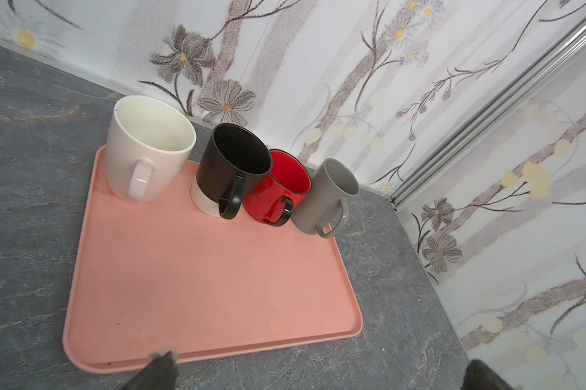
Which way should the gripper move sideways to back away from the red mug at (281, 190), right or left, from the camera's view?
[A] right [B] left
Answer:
A
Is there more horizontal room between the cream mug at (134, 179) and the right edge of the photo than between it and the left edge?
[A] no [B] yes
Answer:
B
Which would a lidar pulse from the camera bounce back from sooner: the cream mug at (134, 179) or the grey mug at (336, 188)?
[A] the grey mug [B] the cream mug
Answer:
B
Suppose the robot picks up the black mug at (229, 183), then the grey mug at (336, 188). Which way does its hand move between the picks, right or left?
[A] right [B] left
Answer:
A
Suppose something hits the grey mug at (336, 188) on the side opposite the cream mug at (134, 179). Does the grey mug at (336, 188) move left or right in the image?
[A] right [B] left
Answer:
B
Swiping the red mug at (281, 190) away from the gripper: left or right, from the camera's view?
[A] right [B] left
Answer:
B
